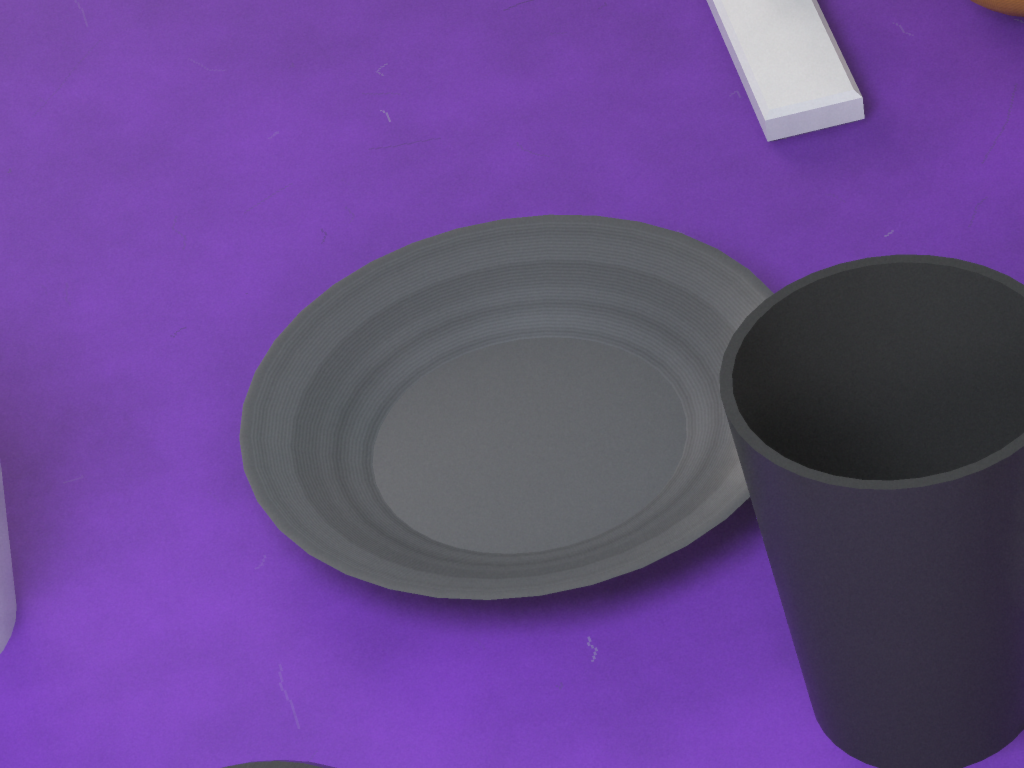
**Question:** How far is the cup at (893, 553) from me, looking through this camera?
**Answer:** The z-distance from the camera to the cup at (893, 553) is 843 mm.

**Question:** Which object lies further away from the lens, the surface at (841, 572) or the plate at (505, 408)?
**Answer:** Comparing the plate at (505, 408) and the surface at (841, 572), the more distant object is the plate at (505, 408).

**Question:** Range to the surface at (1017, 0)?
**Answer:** The surface at (1017, 0) sits 1103 mm from the camera.

